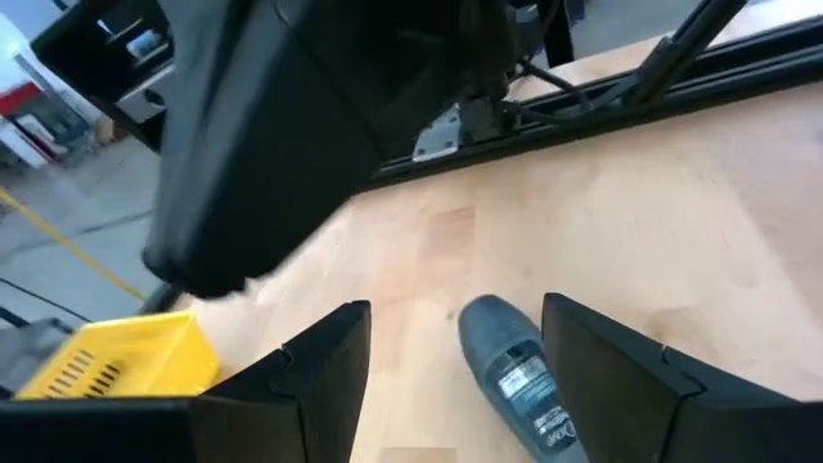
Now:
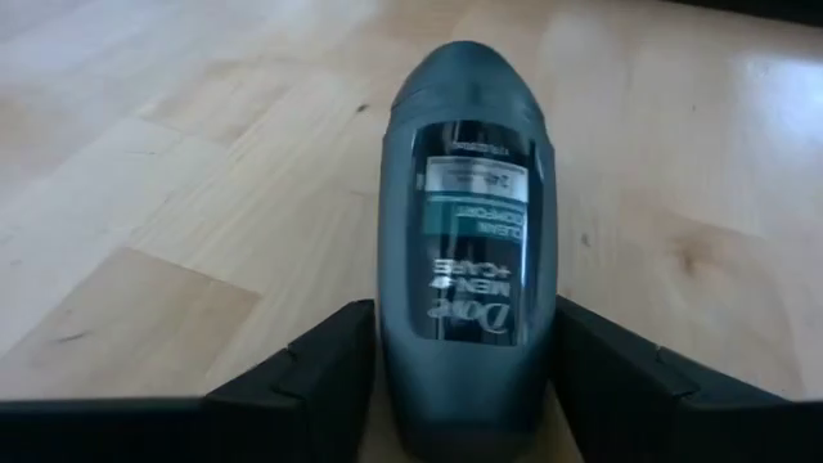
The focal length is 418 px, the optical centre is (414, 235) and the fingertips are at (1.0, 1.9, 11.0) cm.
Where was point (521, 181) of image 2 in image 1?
[538, 362]
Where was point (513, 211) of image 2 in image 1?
[545, 378]
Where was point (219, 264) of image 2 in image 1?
[426, 439]
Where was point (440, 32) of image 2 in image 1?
[468, 238]
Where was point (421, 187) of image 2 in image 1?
[505, 397]
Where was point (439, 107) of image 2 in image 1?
[492, 351]
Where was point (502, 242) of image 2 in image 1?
[550, 396]
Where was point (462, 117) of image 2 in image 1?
[505, 350]
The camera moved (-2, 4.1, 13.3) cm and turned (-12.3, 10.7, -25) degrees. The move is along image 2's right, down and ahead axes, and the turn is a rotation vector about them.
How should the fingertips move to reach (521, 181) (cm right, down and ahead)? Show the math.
In image 1: (538, 362)
Lens distortion: small
With the camera's turn undone = (538, 362) rotated by (12.3, -10.7, 25) degrees = (414, 290)
Shift in y = 290 - 181 = 109 px
Pixels from centre = 290 - 235 = 55 px
Depth = (focal length * move down - pixels from centre * move ahead) / shift = (418 * 4.1 - 55 * 13.3) / 109 = (1713.8 - 731.5) / 109 = 982.3 / 109 = 9.0 cm
Right of the camera = (x - centre x) * depth / focal length = (521 - 414) * 9.0 / 418 = 2.3 cm
Down from the camera = (y - centre y) * depth / focal length = (181 - 235) * 9.0 / 418 = -1.2 cm
Offset = (right, down, depth) - fingertips = (2.3, -1.2, 9.0) - (1.0, 1.9, 11.0) = (1.3, -3.1, -2.0) cm
If I closed now, would that point be between the fingertips? no
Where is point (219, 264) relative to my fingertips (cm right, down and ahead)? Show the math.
In image 1: (426, 439)
Lens distortion: small
With the camera's turn undone = (426, 439) rotated by (12.3, -10.7, 25) degrees = (286, 314)
Shift in x = 286 - 219 = 67 px
Pixels from centre = 286 - 414 = -128 px
Depth = (focal length * move right - pixels from centre * move ahead) / shift = (418 * (-2) - (-128) * 13.3) / 67 = (-836 - (-1702.4)) / 67 = 866.4 / 67 = 12.9 cm
Right of the camera = (x - centre x) * depth / focal length = (219 - 414) * 12.9 / 418 = -6.0 cm
Down from the camera = (y - centre y) * depth / focal length = (264 - 235) * 12.9 / 418 = 0.9 cm
Offset = (right, down, depth) - fingertips = (-6.0, 0.9, 12.9) - (1.0, 1.9, 11.0) = (-7.0, -1.0, 1.9) cm
If I closed now, would that point be between the fingertips? no
